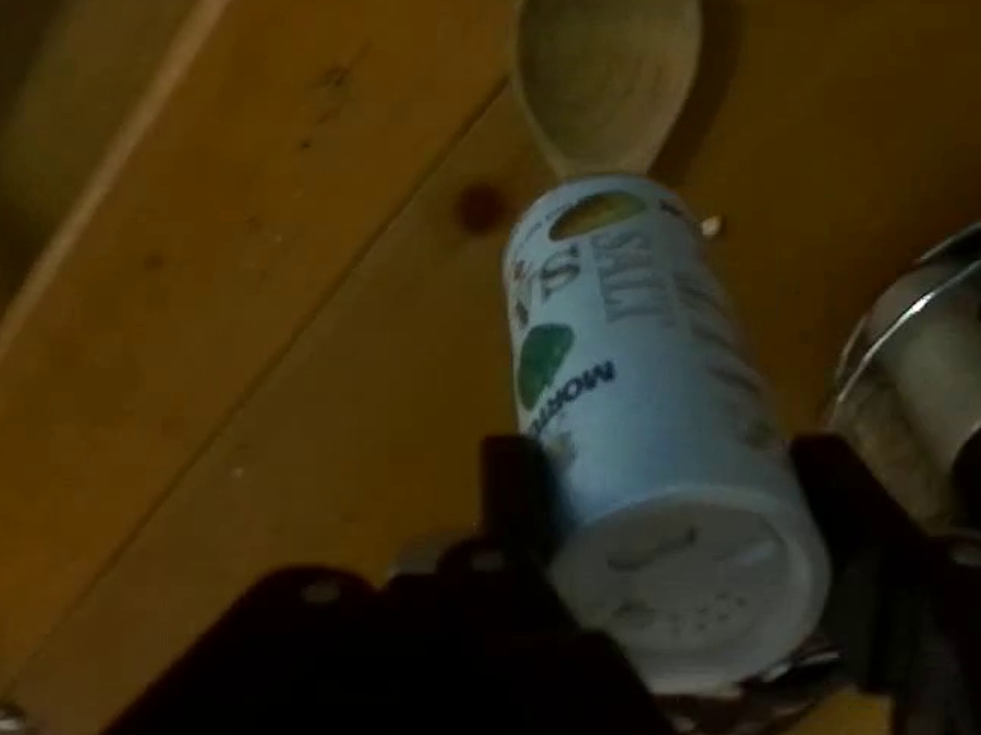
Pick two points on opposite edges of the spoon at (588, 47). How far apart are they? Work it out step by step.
Physical span ≈ 5.6 cm
Endpoints: (512, 52), (701, 40)
Span in the image = √((701 − 512)² + (52 − 40)²) = 189 px
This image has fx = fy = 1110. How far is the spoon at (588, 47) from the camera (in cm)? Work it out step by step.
Distance = focal length × physical span / span in the image = 1110 × 5.6 / 189 = 32.9 cm
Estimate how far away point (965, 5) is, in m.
0.324
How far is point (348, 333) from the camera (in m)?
0.405
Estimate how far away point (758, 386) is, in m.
0.165
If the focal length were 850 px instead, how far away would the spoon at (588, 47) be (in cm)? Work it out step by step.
Distance = focal length × physical span / span in the image = 850 × 5.6 / 189 = 25.2 cm
